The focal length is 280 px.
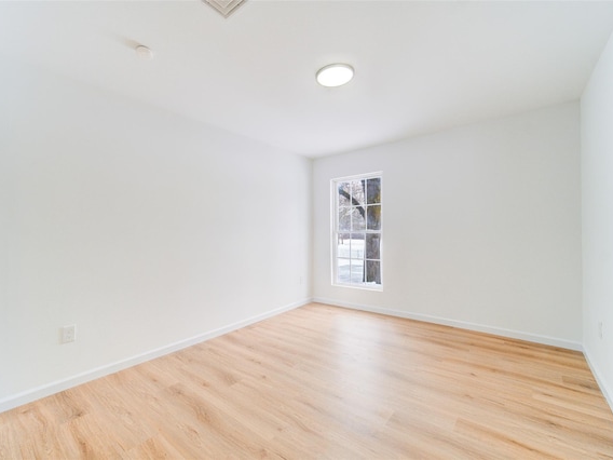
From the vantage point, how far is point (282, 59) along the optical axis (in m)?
2.06

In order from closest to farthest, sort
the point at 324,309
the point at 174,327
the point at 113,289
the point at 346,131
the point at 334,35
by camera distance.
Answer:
the point at 334,35
the point at 113,289
the point at 174,327
the point at 346,131
the point at 324,309

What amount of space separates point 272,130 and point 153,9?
6.24ft

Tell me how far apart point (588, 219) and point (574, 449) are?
1.89m

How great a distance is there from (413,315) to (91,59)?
4180 millimetres

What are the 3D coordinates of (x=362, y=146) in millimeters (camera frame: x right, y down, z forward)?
(800, -1215, 4161)

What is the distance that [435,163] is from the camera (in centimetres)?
365

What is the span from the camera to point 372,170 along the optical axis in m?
4.16

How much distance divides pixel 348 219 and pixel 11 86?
12.8 ft

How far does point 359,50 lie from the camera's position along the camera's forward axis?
197cm

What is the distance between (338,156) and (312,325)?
2.60m

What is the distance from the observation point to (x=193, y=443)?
158 cm

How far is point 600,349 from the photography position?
2.22 metres

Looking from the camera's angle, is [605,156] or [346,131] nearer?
[605,156]

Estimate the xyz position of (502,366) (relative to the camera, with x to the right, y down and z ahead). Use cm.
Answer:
(168, 117, 250)

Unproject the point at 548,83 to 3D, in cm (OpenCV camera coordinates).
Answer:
(208, -126, 252)

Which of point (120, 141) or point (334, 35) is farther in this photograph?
point (120, 141)

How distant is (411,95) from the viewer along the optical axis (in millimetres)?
2634

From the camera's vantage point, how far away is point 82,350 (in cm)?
219

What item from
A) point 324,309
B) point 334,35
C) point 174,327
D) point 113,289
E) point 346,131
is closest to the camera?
point 334,35

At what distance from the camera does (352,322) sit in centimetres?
370

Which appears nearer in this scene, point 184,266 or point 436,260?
point 184,266

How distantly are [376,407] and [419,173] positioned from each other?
2.86 m
